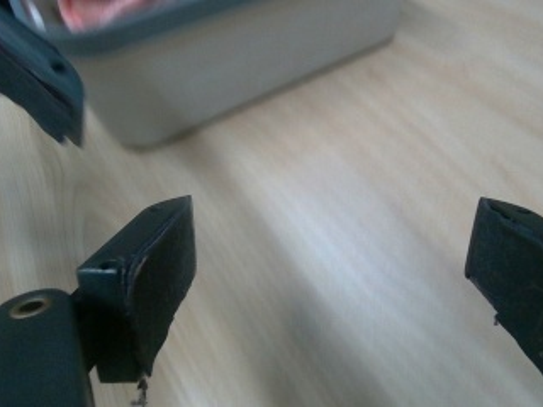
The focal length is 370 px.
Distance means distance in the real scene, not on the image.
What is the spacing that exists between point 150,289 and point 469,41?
1.085ft

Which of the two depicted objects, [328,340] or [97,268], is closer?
[97,268]

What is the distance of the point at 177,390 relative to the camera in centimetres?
16.4

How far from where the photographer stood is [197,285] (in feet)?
0.631

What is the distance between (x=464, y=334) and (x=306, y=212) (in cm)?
10.0

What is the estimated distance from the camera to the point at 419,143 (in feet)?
0.770

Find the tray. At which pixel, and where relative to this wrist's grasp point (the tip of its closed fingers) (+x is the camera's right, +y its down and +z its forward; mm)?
(274,60), offset (-14, -104, 140)

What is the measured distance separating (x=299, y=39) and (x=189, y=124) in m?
0.095

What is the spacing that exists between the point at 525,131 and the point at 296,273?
0.180m

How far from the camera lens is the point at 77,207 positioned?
23.2 cm

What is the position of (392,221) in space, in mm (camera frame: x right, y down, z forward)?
(68, 10, 202)

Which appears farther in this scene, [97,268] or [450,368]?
[450,368]

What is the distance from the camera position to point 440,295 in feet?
0.572

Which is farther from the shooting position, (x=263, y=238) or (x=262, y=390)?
(x=263, y=238)

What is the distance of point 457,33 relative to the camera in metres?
0.305

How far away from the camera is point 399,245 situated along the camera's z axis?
0.193 meters

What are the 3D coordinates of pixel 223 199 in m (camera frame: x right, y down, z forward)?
(-0.029, -0.003, 0.224)

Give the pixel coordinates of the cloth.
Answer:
[97, 9]

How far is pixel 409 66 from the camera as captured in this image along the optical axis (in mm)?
283
